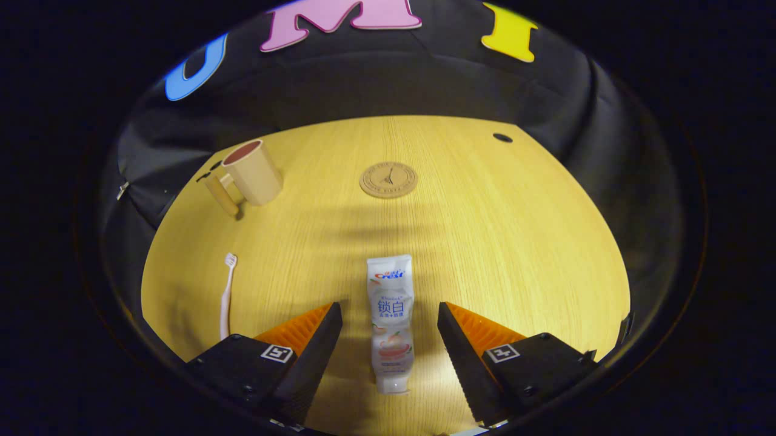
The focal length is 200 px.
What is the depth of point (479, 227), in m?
0.24
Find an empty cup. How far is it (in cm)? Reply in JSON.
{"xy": [253, 172], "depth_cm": 23.6}
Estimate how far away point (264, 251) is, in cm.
22.7
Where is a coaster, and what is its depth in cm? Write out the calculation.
Location: (388, 180)
Edge pixels: (360, 180), (417, 180)
Size in the image = 417 - 360 = 57 px
True size: about 9.3 cm
Depth = focal length * true size / size in the image = 200 * 9.3 / 57 = 32.6 cm
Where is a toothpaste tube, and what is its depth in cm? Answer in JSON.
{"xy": [391, 321], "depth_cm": 15.1}
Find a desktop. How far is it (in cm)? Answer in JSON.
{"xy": [515, 242], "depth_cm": 22.2}
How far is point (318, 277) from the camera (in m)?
0.20
